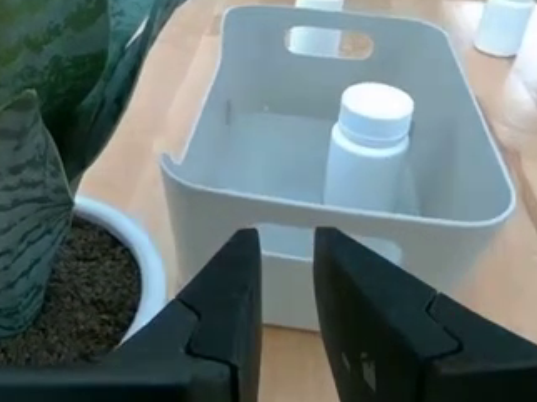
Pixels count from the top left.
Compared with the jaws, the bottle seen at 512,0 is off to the right.
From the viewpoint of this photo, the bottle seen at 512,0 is 46.0 centimeters away.
